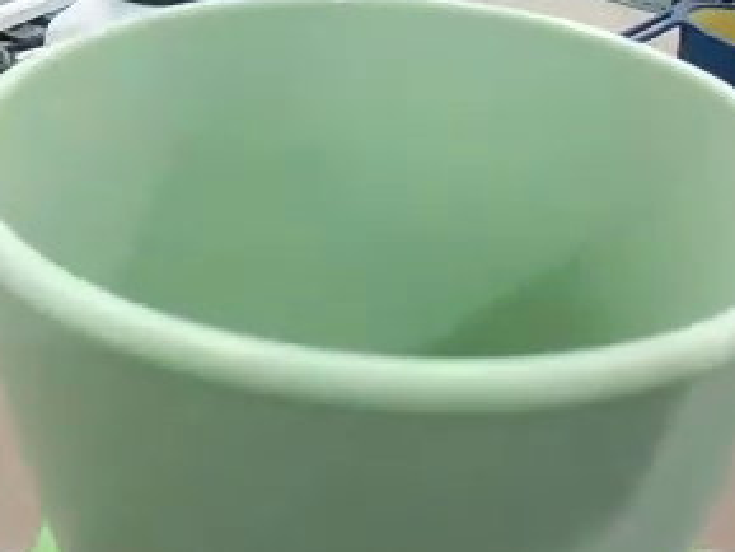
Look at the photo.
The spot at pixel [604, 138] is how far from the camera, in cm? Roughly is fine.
Roughly 12 cm

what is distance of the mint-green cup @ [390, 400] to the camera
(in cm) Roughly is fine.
Roughly 6 cm

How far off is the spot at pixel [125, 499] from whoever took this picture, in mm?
Roughly 70 mm

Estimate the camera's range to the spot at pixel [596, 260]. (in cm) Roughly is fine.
Roughly 12 cm

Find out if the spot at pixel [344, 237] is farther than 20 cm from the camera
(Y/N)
N

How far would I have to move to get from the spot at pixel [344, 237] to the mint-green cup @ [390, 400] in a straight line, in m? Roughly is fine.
Roughly 0.08 m

